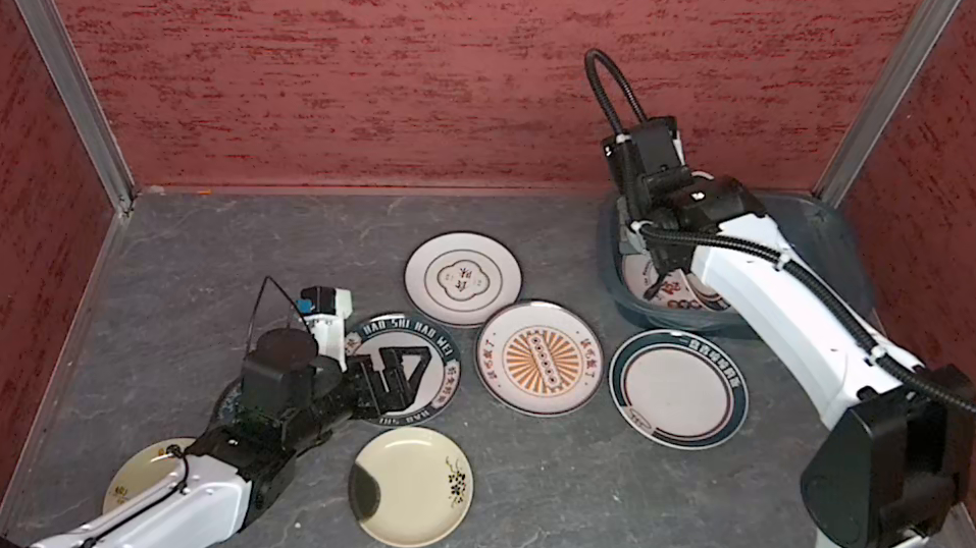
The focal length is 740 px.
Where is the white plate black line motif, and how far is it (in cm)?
(462, 276), 112.7 cm
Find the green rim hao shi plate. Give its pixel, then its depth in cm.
(438, 387), 99.8 cm
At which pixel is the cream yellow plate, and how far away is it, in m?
(427, 483), 0.917 m
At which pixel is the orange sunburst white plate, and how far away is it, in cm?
(532, 353), 103.6 cm
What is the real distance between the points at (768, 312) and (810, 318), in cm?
3.7
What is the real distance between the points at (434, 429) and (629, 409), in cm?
25.8
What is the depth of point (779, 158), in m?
1.243
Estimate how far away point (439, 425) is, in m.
0.967
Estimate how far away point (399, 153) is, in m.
1.220
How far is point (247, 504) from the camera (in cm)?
61.8
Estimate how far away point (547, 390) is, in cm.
100.0
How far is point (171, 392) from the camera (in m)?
1.000
